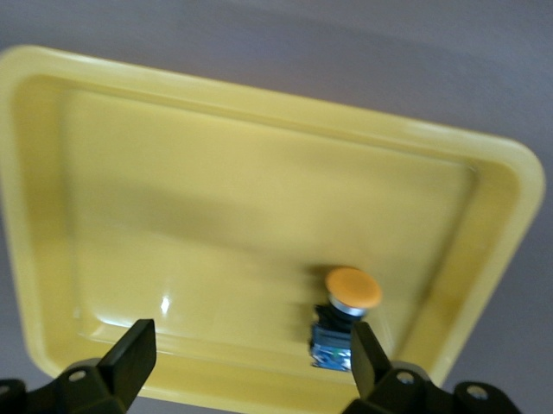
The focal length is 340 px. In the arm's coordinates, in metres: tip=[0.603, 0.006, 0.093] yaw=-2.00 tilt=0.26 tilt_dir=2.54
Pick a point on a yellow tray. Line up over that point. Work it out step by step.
Yellow tray: at (173, 191)
Where the gripper would land: (268, 241)
Gap right in the image ≈ -0.068 m
Gap up in the image ≈ 0.039 m
Image right, in the arm's axes = (cos(yaw), sin(yaw)) = (cos(-2.00), sin(-2.00)) = (-0.416, -0.909)
Image up, in the arm's axes = (-sin(yaw), cos(yaw)) = (0.909, -0.416)
Move = gap right · image right + gap up · image up = -0.068 · (-0.416, -0.909) + 0.039 · (0.909, -0.416) = (0.064, 0.046) m
Target = tip + move = (0.603, 0.006) + (0.064, 0.046) = (0.667, 0.052) m
Length of the move = √(0.064² + 0.046²) = 0.079 m
Lined up before moving (within 0.02 m)? 0.079 ≥ 0.02, so no
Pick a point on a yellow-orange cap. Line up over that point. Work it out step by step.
Yellow-orange cap: at (353, 286)
Where the gripper would land: (268, 241)
Gap right in the image ≈ 0.062 m
Gap up in the image ≈ -0.025 m
Image right, in the arm's axes = (cos(yaw), sin(yaw)) = (cos(-2.00), sin(-2.00)) = (-0.416, -0.909)
Image up, in the arm's axes = (-sin(yaw), cos(yaw)) = (0.909, -0.416)
Move = gap right · image right + gap up · image up = 0.062 · (-0.416, -0.909) + (-0.025) · (0.909, -0.416) = (-0.049, -0.046) m
Target = tip + move = (0.603, 0.006) + (-0.049, -0.046) = (0.554, -0.040) m
Length of the move = √((-0.049)² + (-0.046)²) = 0.067 m
Lined up before moving (within 0.02 m)? 0.067 ≥ 0.02, so no
